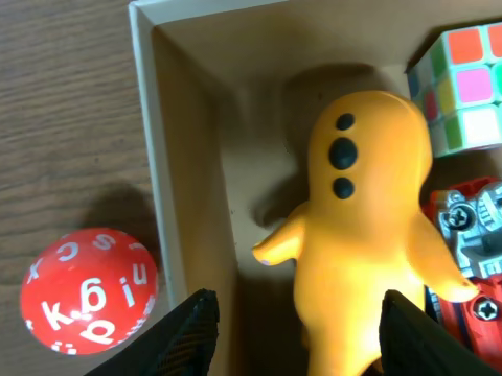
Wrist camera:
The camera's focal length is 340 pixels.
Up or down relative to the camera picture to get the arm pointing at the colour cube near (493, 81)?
Go up to aim at the colour cube near (493, 81).
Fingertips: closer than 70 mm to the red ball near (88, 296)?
No
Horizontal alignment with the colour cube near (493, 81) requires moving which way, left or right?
My answer: right.
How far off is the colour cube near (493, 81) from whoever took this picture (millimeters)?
About 153 mm from the camera.
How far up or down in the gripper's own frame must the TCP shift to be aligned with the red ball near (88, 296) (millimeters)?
For the arm to point straight at the red ball near (88, 296), its up/down shift in the tool frame is 41 mm down.
